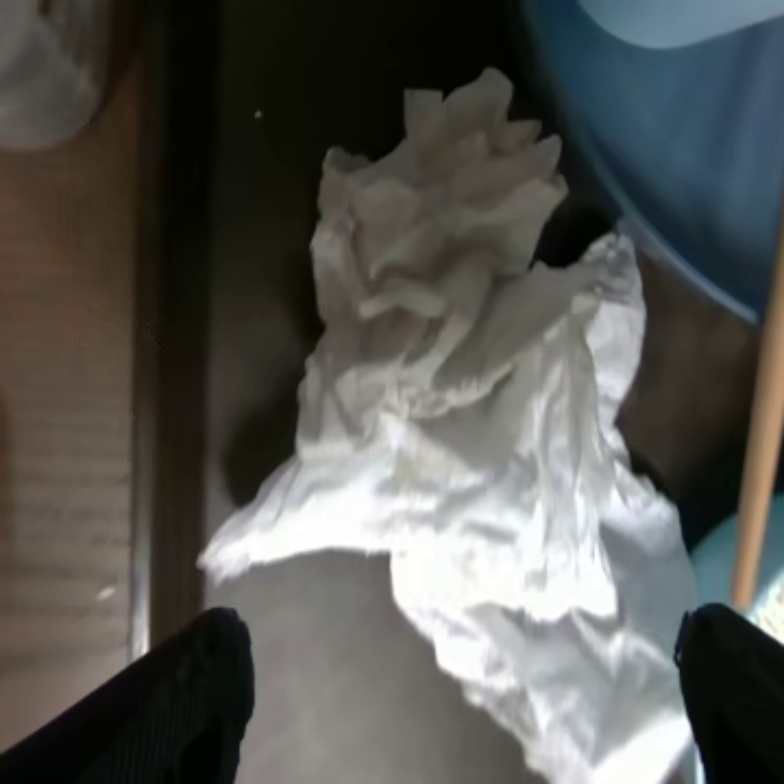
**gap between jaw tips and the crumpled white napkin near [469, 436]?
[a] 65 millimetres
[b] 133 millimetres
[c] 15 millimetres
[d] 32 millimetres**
[a]

